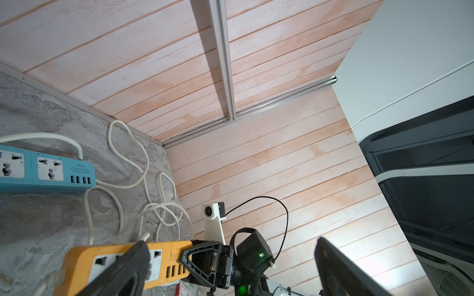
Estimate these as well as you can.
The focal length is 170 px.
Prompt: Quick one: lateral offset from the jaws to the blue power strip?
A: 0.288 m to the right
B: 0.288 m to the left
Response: B

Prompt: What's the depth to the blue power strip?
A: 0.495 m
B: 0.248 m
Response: B

